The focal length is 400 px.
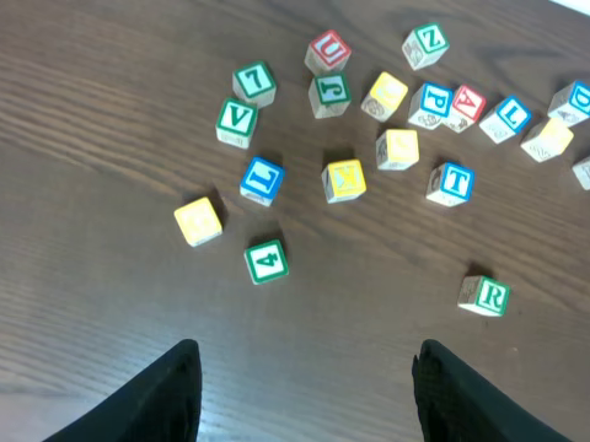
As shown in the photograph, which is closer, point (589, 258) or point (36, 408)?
point (36, 408)

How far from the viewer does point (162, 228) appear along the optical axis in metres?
0.356

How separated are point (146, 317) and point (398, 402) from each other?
0.778ft

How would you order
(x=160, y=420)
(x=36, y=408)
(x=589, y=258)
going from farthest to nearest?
(x=589, y=258) → (x=36, y=408) → (x=160, y=420)

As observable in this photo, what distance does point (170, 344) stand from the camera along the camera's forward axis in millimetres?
342

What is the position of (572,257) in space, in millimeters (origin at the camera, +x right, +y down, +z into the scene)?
(292, 38, 409)

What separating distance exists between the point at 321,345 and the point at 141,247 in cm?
18.1

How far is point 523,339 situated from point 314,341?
8.30 inches

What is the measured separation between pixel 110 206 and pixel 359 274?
0.232 meters

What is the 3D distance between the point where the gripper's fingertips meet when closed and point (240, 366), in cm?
27.3

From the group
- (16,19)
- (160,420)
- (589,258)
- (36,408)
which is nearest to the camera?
(160,420)

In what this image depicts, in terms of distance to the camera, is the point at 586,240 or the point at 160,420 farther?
the point at 586,240

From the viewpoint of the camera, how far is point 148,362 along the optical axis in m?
0.337

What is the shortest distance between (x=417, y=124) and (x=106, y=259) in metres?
0.322

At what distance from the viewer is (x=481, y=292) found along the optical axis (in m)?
0.356

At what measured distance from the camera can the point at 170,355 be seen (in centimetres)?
8.4

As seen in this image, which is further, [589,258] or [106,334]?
[589,258]

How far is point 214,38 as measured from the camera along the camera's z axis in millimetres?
392

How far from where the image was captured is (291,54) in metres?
0.401

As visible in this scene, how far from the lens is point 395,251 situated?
1.258ft

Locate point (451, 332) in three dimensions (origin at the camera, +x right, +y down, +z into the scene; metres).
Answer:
(0.151, 0.107, 0.379)

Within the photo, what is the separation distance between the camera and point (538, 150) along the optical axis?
1.339 feet

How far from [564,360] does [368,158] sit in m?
0.283

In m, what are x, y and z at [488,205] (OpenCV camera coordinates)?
(0.200, -0.016, 0.405)

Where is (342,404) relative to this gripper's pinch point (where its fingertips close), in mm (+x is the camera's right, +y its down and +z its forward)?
(41, 130, 259)

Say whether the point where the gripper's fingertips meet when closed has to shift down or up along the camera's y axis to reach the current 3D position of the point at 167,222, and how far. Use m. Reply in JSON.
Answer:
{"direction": "up", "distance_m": 0.032}

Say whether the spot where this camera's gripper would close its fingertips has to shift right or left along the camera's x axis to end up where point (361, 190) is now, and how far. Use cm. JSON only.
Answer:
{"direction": "right", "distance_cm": 5.8}
